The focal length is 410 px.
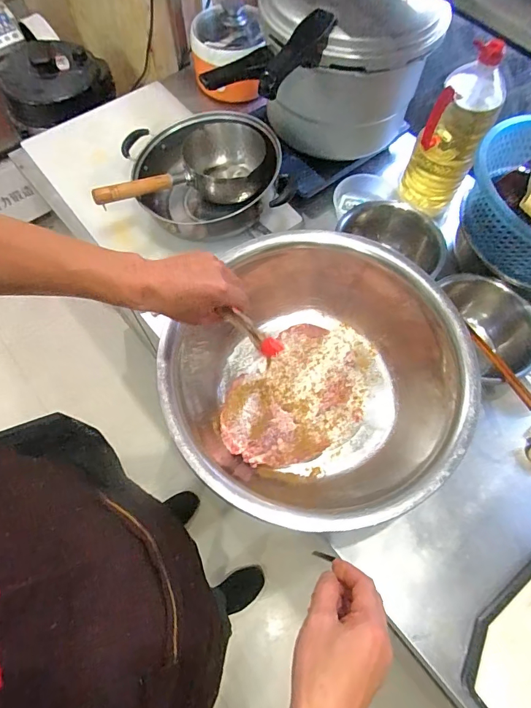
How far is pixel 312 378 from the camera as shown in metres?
0.65

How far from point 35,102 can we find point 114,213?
46.8 cm

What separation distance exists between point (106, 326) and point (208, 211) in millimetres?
842

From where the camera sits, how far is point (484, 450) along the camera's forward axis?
0.66 m

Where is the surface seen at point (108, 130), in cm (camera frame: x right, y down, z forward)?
(-34.7, -49.4, 90.2)

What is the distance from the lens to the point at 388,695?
3.635 feet

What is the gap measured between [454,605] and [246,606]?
0.81m

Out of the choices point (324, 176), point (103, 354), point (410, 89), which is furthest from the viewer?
point (103, 354)

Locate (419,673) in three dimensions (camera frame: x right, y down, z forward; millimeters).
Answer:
(401, 832, 1060)

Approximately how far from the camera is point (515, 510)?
0.61m

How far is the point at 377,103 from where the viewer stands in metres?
0.70

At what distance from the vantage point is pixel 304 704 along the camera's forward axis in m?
0.30

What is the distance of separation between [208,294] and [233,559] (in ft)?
3.59

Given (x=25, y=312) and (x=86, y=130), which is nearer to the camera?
(x=86, y=130)

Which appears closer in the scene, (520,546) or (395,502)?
(395,502)

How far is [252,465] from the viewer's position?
0.63 m

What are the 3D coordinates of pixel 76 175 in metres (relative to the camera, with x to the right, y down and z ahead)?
(-0.405, -0.383, 0.876)

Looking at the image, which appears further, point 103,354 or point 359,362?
point 103,354

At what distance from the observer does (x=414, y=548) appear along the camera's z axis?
613 mm

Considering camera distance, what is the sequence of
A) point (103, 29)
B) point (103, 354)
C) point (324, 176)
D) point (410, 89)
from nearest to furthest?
point (410, 89) < point (324, 176) < point (103, 29) < point (103, 354)

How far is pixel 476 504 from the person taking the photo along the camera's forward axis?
2.015ft

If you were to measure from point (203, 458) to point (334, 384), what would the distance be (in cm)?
24.2

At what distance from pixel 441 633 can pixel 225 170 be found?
88.5 cm
